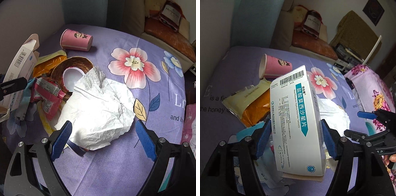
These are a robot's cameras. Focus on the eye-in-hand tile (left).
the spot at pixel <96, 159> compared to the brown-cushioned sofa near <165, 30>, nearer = spot at pixel <96, 159>
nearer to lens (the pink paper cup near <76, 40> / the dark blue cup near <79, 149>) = dark blue cup
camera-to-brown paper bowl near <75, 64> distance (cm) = 21.7
